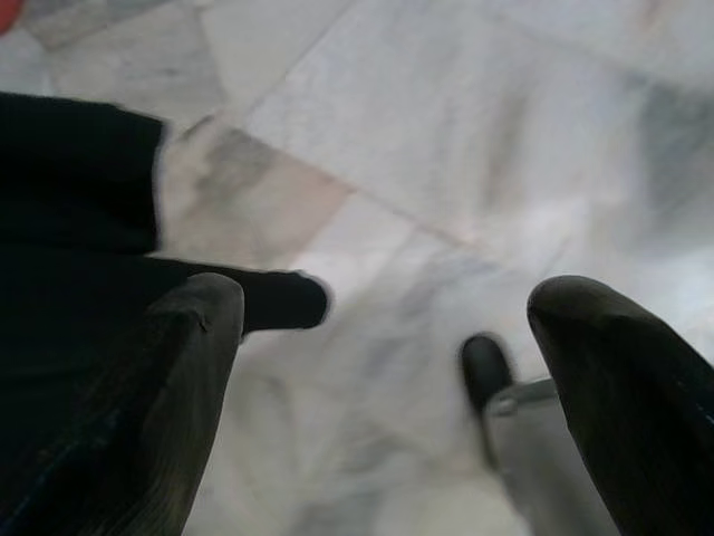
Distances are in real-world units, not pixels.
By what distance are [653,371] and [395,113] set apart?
26.26 inches

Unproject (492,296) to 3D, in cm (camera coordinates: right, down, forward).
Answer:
(18.1, 3.9, 62.0)

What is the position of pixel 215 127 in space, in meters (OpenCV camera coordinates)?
(-0.244, -0.237, 0.768)

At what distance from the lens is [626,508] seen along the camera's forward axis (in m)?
0.070

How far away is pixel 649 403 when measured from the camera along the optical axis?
0.062 metres

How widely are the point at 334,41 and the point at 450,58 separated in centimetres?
19.0

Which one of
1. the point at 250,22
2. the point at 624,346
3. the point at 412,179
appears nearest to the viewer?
the point at 624,346

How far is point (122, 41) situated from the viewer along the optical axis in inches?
33.35

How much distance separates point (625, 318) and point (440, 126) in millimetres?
633

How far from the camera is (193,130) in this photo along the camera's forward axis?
77.9cm

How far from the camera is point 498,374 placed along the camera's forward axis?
0.597m

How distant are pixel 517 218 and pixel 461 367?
21.9 centimetres

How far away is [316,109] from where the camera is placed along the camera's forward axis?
717 millimetres

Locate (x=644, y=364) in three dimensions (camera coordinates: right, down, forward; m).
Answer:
(0.040, 0.014, 0.064)

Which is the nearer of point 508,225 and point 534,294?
point 534,294

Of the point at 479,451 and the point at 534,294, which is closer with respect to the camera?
the point at 534,294

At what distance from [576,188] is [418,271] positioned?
240 mm

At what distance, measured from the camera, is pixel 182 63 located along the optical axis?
31.99 inches

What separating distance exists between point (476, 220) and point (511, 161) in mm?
96

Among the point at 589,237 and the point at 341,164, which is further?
the point at 341,164

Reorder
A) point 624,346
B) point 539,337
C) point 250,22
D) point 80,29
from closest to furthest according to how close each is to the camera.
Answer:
point 624,346 < point 539,337 < point 250,22 < point 80,29

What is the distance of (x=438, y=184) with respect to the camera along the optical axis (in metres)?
0.653

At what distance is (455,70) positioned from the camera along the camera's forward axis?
66.8 cm
